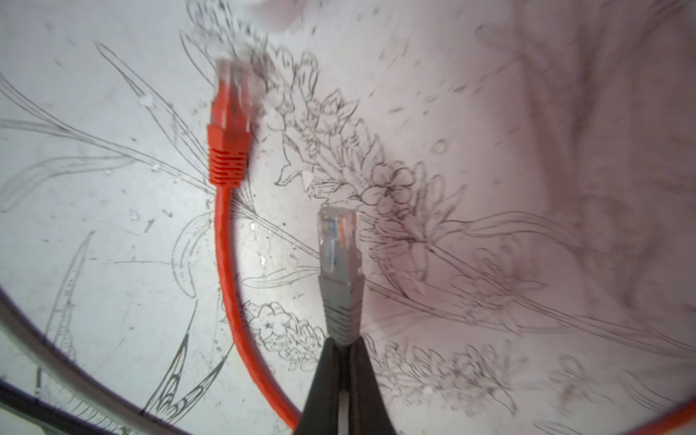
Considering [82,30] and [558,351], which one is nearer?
[82,30]

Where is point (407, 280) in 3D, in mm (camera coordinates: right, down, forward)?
(32, 31, 118)

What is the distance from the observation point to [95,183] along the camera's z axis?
0.345 feet

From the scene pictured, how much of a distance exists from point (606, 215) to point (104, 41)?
22.2 centimetres

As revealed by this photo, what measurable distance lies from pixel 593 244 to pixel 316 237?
5.17 inches

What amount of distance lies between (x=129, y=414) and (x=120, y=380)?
0.065ft

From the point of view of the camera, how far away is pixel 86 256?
0.370ft

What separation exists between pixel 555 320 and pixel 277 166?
15.5 cm

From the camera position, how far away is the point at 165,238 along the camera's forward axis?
11.1 cm

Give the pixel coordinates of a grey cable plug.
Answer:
[339,256]

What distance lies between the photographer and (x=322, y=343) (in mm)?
125

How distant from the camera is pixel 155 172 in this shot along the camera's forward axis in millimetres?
105

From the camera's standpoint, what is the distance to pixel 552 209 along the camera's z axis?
11.2cm

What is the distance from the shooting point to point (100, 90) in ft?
0.318

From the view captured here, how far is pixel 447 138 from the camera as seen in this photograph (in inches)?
4.08

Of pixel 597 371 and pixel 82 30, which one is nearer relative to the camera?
pixel 82 30

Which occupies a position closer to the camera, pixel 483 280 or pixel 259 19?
pixel 259 19

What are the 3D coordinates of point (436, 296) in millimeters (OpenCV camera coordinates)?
(47, 39, 121)
